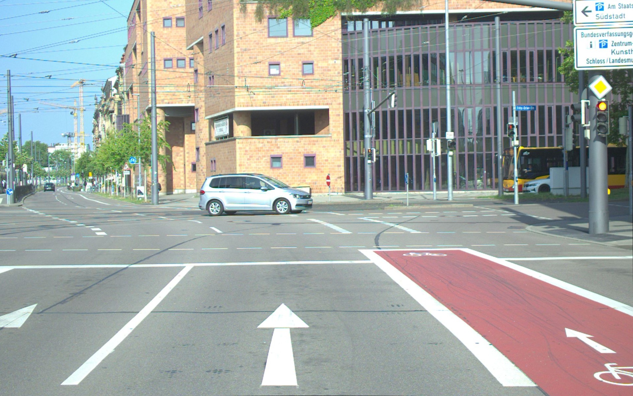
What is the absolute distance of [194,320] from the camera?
11716mm

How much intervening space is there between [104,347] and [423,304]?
4.47 meters

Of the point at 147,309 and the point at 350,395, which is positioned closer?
the point at 350,395

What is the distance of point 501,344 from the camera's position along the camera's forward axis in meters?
10.0

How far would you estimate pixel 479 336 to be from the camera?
10500 millimetres

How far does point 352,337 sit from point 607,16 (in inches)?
734

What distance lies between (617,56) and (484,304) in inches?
612

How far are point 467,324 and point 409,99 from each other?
6883 cm

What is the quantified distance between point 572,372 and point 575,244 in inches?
615

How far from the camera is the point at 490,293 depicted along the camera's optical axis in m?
14.1

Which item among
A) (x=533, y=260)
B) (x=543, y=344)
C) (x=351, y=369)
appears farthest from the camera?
(x=533, y=260)

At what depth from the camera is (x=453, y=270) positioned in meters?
17.2

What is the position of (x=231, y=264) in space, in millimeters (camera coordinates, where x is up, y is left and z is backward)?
(-1163, 1366, -18693)

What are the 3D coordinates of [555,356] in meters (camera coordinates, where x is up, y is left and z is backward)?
(-1.33, -1.99, -9.32)

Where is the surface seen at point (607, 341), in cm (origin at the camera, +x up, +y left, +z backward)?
(-131, -262, -1010)

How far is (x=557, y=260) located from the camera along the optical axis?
1910 cm

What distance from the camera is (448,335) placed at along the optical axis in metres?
10.6

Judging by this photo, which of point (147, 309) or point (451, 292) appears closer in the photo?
point (147, 309)

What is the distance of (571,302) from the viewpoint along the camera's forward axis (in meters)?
13.1

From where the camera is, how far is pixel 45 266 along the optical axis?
1839 centimetres

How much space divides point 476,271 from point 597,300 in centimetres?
386

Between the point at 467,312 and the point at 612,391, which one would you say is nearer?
the point at 612,391

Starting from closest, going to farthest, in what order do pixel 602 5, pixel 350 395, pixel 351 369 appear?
pixel 350 395, pixel 351 369, pixel 602 5
